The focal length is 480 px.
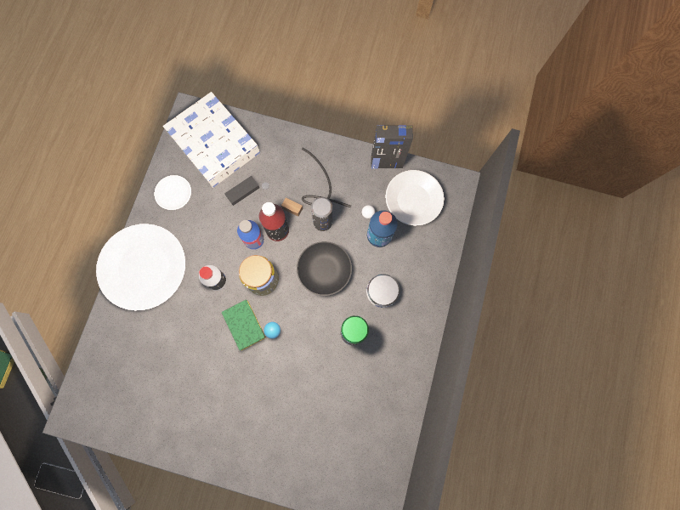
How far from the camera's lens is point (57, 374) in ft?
5.612

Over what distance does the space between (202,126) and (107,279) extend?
481 millimetres

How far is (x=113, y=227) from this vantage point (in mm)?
2069

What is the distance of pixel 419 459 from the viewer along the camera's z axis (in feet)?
3.702

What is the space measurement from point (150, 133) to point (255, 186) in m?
1.120

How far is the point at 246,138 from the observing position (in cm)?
131.1

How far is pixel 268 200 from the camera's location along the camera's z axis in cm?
132.9

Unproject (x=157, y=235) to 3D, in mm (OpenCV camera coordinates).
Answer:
(-489, -54, 1287)

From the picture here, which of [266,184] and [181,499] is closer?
[266,184]

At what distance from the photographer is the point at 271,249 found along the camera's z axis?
51.08 inches

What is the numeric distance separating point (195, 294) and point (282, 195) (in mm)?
354

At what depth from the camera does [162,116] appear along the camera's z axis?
2.189 meters

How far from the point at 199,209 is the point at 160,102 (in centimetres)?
114.3

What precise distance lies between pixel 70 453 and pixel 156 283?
25.09 inches

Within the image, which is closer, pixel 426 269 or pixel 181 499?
pixel 426 269

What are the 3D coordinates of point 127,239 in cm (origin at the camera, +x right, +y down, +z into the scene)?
(-56.8, -4.2, 128.5)

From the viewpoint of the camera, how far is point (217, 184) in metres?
1.332

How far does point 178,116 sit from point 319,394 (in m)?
0.842

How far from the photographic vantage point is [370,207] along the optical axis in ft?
4.235

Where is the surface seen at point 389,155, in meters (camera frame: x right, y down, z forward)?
(0.132, -0.262, 1.272)

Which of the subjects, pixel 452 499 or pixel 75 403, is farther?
pixel 452 499
